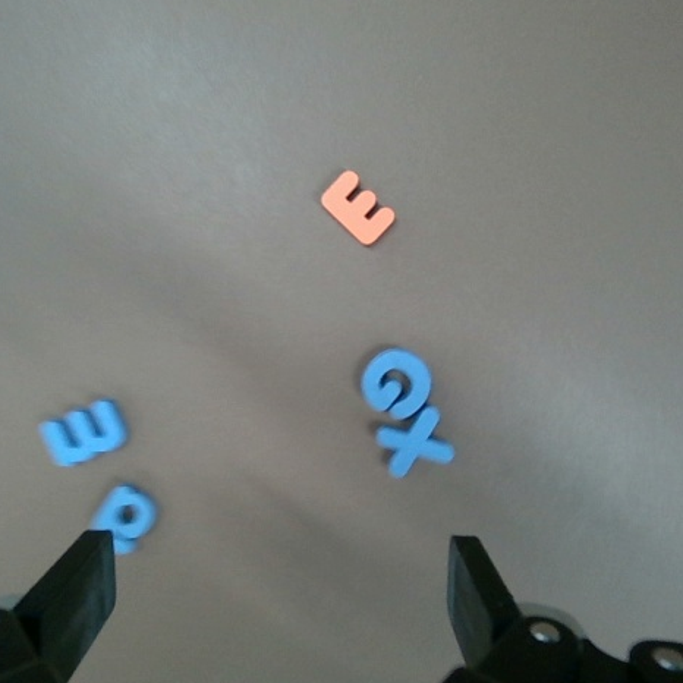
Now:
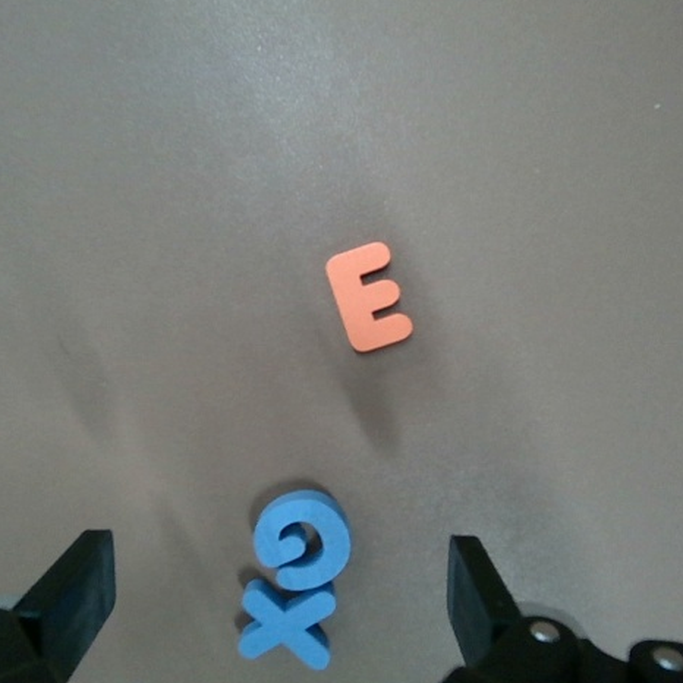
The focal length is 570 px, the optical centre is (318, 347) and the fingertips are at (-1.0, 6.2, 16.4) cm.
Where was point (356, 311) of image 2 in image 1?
[354, 220]
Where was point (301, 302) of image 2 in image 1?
[318, 234]
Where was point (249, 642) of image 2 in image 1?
[398, 465]
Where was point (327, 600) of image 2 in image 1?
[431, 412]
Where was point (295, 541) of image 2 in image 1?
[392, 384]
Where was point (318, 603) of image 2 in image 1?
[426, 417]
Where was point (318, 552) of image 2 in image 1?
[409, 385]
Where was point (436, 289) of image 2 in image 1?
[396, 183]
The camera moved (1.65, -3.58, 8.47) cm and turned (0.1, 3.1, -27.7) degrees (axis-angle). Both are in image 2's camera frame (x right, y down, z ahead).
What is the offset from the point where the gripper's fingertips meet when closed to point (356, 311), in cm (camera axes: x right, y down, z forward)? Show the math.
Same point in image 1: (354, 220)
Lens distortion: small
Corrected for the turn = (354, 220) rotated by (-0.1, -3.1, 27.7) degrees = (379, 245)
Disparity in y = 245 - 311 = -66 px
Pixels from centre = 245 - 347 = -102 px
Depth = (focal length * move down - pixels from centre * move ahead) / disparity = (570 * (-3.58) - (-102) * 8.47) / (-66) = (-2040.6 - (-863.94)) / (-66) = -1176.66 / (-66) = 17.8 cm
Right of the camera = (x - centre x) * depth / focal length = (356 - 318) * 17.8 / 570 = 1.2 cm
Down from the camera = (y - centre y) * depth / focal length = (311 - 347) * 17.8 / 570 = -1.1 cm
From the fingertips = (right, down, depth) - fingertips = (1.2, -1.1, 17.8) - (-1.0, 6.2, 16.4) = (2.2, -7.3, 1.4) cm
Between the fingers? no
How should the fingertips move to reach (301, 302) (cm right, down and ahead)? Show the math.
Same point in image 1: (318, 234)
Lens distortion: small
Corrected for the turn = (318, 234) rotated by (-0.1, -3.1, 27.7) degrees = (341, 241)
Disparity in y = 241 - 302 = -61 px
Pixels from centre = 241 - 347 = -106 px
Depth = (focal length * move down - pixels from centre * move ahead) / disparity = (570 * (-3.58) - (-106) * 8.47) / (-61) = (-2040.6 - (-897.82)) / (-61) = -1142.78 / (-61) = 18.7 cm
Right of the camera = (x - centre x) * depth / focal length = (301 - 318) * 18.7 / 570 = -0.6 cm
Down from the camera = (y - centre y) * depth / focal length = (302 - 347) * 18.7 / 570 = -1.5 cm
From the fingertips = (right, down, depth) - fingertips = (-0.6, -1.5, 18.7) - (-1.0, 6.2, 16.4) = (0.4, -7.7, 2.3) cm
Between the fingers? no
